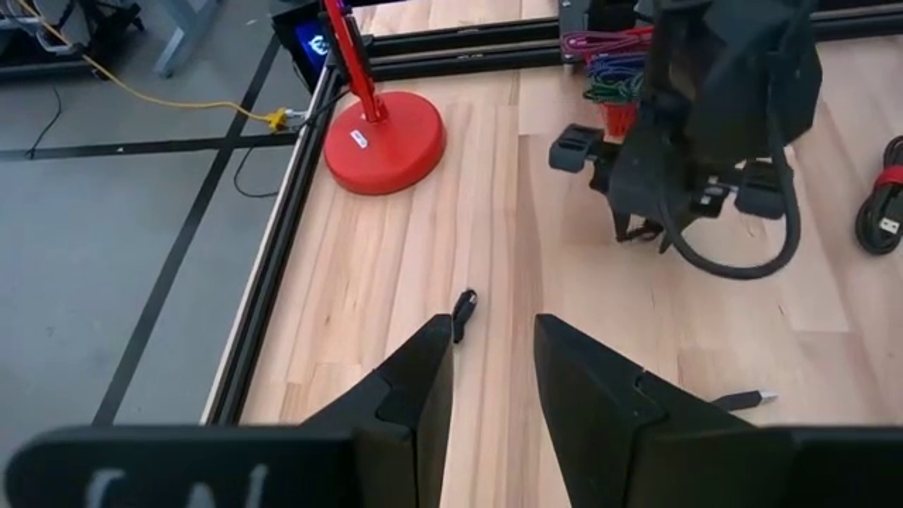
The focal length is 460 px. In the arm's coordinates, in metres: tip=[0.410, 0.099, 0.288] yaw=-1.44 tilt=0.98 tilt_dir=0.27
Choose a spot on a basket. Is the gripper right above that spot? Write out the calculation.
Basket: at (618, 113)
Going straight down, the gripper lands at: (548, 501)
Error right in the image ~ 0.117 m
Error up in the image ~ 0.351 m
Image right, in the arm's axes = (cos(yaw), sin(yaw)) = (cos(-1.44), sin(-1.44)) = (0.130, -0.991)
Image up, in the arm's axes = (-sin(yaw), cos(yaw)) = (0.991, 0.130)
Move = error right * image right + error up * image up = 0.117 * (0.130, -0.991) + 0.351 * (0.991, 0.130) = (0.363, -0.070) m
Goal = tip + move = (0.410, 0.099) + (0.363, -0.070) = (0.773, 0.029) m
Length of the move = sqrt(0.363**2 + (-0.070)**2) = 0.370 m
Lined up (within 0.02 m)? 0.370 >= 0.02, so no
